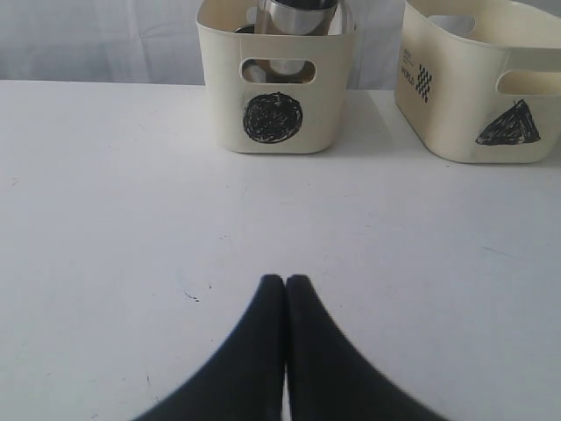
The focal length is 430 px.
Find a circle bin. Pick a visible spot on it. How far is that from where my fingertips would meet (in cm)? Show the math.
Where the fingertips would meet: at (284, 306), depth: about 12.0 cm
Circle bin: at (259, 117), depth: about 47.9 cm
Forward = object depth - fingertip depth = 47.9 - 12.0 = 35.9 cm
Right of the fingertips: about -2.3 cm
Down from the fingertips: about -11.3 cm
Straight-line distance = sqrt(forward^2 + right^2 + down^2) = sqrt(35.9^2 + (-2.3)^2 + (-11.3)^2) = 37.7 cm
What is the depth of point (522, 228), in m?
0.421
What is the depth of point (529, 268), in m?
0.374
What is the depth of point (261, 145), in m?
0.502
